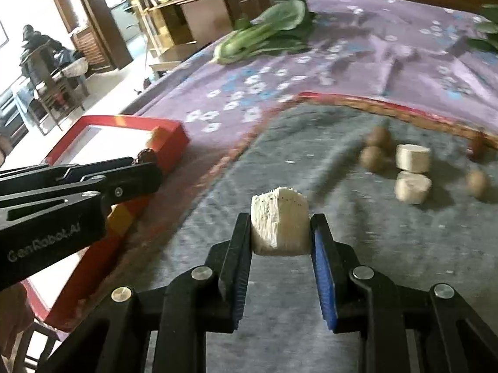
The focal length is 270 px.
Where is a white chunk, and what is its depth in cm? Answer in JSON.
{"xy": [279, 217], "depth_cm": 10.9}
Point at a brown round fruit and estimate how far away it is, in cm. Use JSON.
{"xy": [371, 158], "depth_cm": 21.0}
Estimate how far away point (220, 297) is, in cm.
7.0
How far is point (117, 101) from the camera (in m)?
2.400
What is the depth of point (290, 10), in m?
0.450
